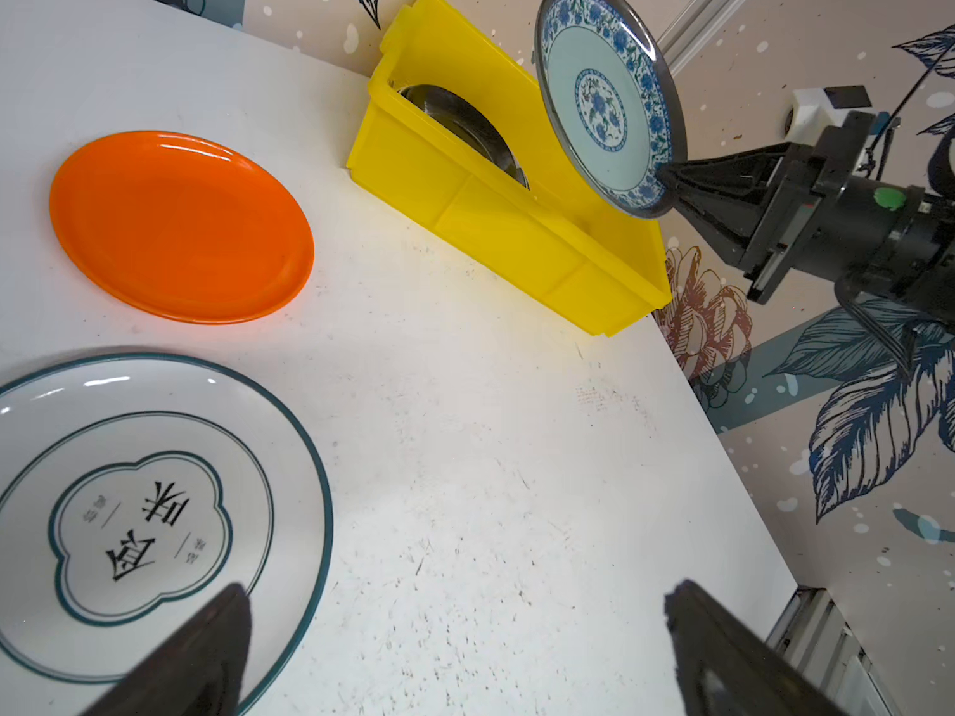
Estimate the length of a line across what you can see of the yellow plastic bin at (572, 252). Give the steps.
Physical size ≈ 35.2 cm
Opposite edges: (375, 69), (652, 310)
Size in the image = √((652 - 375)² + (310 - 69)²) = 367 px
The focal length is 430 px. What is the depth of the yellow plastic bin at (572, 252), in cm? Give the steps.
Depth = focal length × physical size / size in the image = 430 × 35.2 / 367 = 41.2 cm
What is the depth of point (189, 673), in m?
0.073
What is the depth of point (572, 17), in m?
0.285
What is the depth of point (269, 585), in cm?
23.4
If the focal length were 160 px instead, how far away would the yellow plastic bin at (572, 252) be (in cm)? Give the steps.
Depth = focal length × physical size / size in the image = 160 × 35.2 / 367 = 15.3 cm
